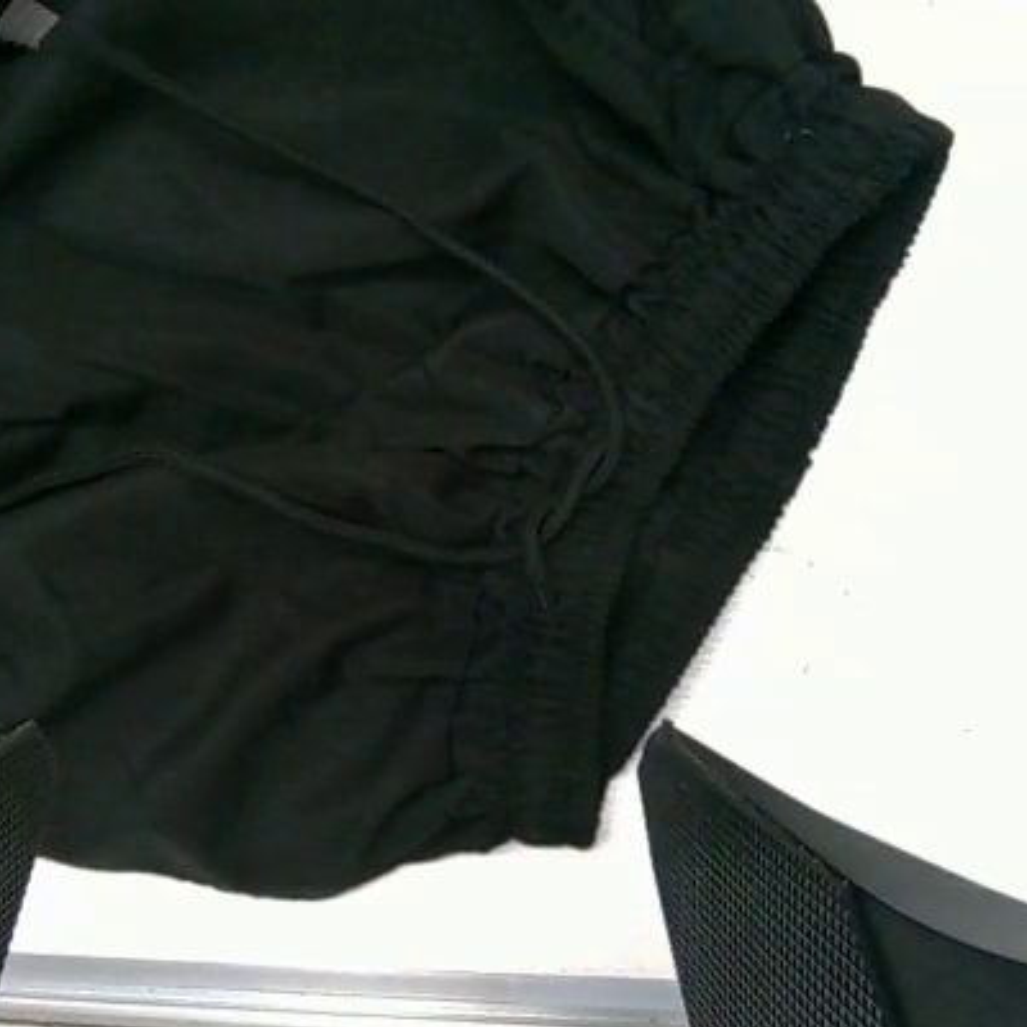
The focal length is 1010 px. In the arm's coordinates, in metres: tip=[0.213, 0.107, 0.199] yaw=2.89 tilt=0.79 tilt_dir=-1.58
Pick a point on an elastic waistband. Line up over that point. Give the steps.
Elastic waistband: pixel (717, 335)
Spot straight below the gripper: (484, 623)
Offset right in the image ≈ 0.061 m
Offset up in the image ≈ 0.078 m
Image right, in the arm's axes = (cos(yaw), sin(yaw)) = (cos(2.89), sin(2.89)) = (-0.969, 0.249)
Image up, in the arm's axes = (-sin(yaw), cos(yaw)) = (-0.249, -0.969)
Move = offset right · image right + offset up · image up = 0.061 · (-0.969, 0.249) + 0.078 · (-0.249, -0.969) = (-0.079, -0.060) m
Goal = tip + move = (0.213, 0.107) + (-0.079, -0.060) = (0.134, 0.047) m
Length of the move = √((-0.079)² + (-0.060)²) = 0.099 m
Lined up before moving (within 0.02 m)? 0.099 ≥ 0.02, so no
